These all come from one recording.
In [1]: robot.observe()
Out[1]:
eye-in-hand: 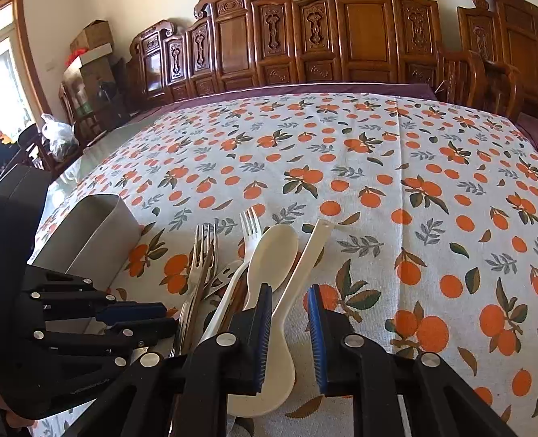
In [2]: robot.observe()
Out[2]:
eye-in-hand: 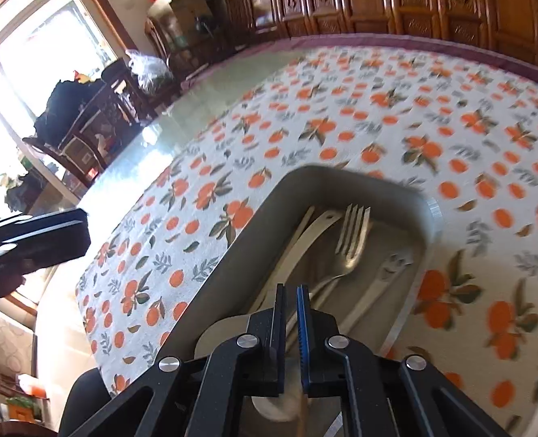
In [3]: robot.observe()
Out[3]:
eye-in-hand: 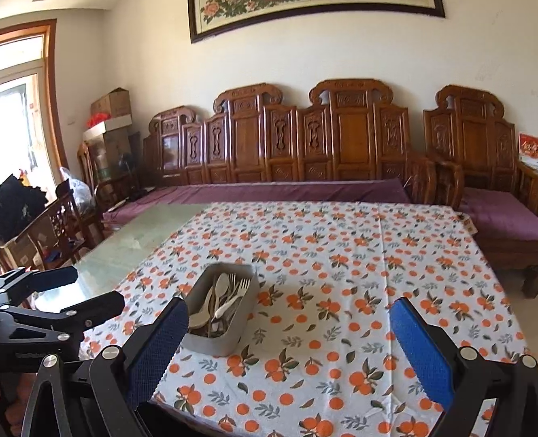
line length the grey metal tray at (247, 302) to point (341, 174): 119.3 cm
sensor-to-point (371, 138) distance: 134.3 cm
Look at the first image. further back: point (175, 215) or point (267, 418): point (175, 215)
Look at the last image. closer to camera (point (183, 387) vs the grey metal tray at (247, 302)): point (183, 387)
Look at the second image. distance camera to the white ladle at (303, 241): 18.5 cm
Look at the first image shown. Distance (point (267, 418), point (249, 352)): 8.6 cm
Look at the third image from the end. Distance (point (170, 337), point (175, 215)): 15.3 cm
